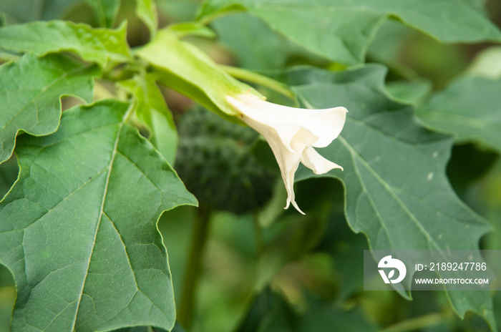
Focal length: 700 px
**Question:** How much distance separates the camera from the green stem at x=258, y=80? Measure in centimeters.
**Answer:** The depth is 25.2 centimeters.

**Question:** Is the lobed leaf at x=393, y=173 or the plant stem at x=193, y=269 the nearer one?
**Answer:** The lobed leaf is nearer the lens.

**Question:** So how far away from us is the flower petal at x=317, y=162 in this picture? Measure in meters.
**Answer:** The flower petal at x=317, y=162 sits about 0.197 meters away.

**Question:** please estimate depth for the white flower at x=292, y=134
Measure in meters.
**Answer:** The depth is 0.190 meters.

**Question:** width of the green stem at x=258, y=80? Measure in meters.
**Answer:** My estimate is 0.004 meters.

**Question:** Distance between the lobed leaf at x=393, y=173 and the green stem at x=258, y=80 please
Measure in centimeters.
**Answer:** The distance is about 5.9 centimeters.

